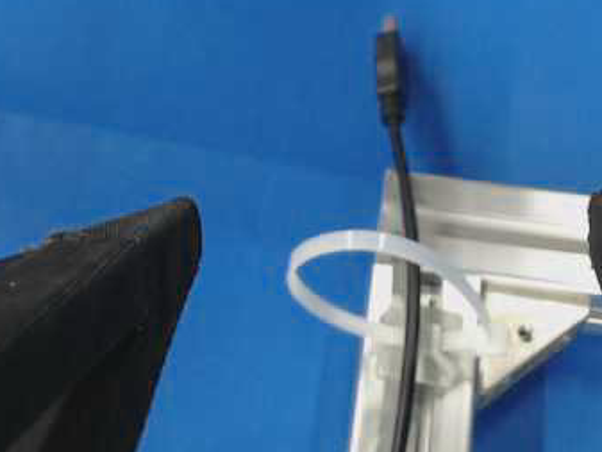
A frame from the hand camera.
Which is nearer in depth, the spot at (327, 433) or the spot at (188, 36)?

the spot at (327, 433)

Along the viewing direction, how far away is the spot at (499, 208)?

31.0 centimetres

What depth does the camera see the spot at (263, 410) at?

31.9 centimetres

From the viewpoint of this shot, is the spot at (222, 170) under 60 centimetres away?

yes

what is distance of the spot at (554, 102) to the camera

36.4 centimetres

Along the viewing direction, how far away is the spot at (352, 66)?

37.2 centimetres

